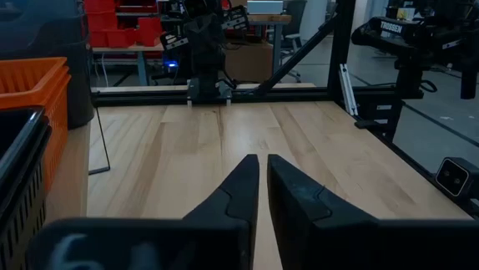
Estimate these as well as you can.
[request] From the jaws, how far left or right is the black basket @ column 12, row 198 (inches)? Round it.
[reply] It's 4 inches to the left.
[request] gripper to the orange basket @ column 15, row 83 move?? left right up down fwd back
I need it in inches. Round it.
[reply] Roughly 8 inches to the left, 0 inches up and 5 inches forward.
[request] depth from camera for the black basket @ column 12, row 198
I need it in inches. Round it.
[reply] Roughly 4 inches from the viewpoint.
